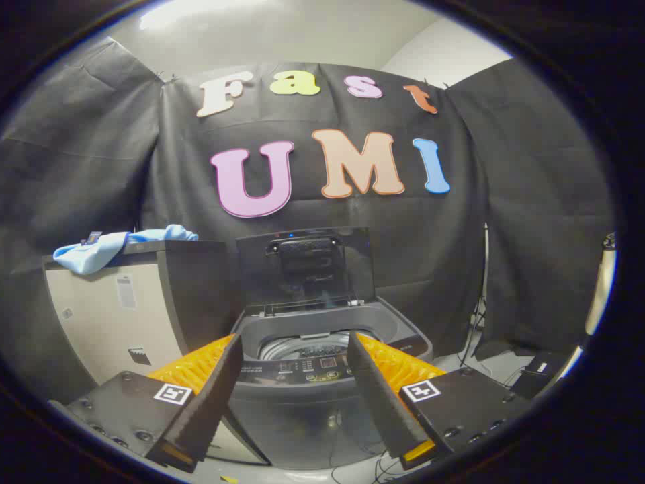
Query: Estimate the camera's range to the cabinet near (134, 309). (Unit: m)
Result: It's roughly 0.21 meters from the lens.
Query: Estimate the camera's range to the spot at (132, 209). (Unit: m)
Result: It's roughly 0.59 meters from the lens.
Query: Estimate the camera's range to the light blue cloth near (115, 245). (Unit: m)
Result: It's roughly 0.20 meters from the lens.
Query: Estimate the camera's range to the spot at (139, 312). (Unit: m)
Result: It's roughly 0.22 meters from the lens.
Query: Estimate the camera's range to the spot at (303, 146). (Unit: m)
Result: It's roughly 0.73 meters from the lens.
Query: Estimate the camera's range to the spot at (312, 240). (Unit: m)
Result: It's roughly 0.54 meters from the lens.
